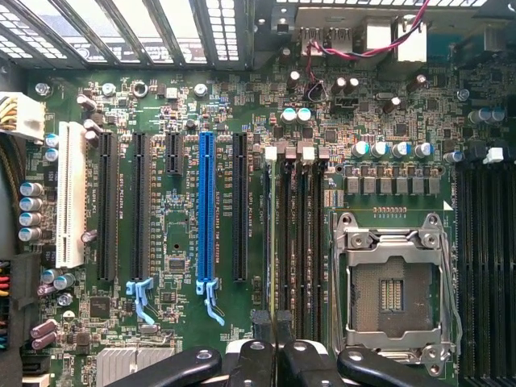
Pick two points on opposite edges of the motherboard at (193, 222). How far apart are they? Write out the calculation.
Real size ≈ 27.1 cm
Edges: (22, 223), (456, 221)
Size in the image = √((456 − 22)² + (223 − 221)²) = 434 px
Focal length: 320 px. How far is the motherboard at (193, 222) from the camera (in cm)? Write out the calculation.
Depth = focal length × real size / size in the image = 320 × 27.1 / 434 = 20.0 cm
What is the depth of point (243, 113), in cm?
20.3
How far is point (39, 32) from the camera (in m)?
0.161
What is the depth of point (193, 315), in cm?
19.8
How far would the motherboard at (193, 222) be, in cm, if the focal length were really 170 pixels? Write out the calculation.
Depth = focal length × real size / size in the image = 170 × 27.1 / 434 = 10.6 cm
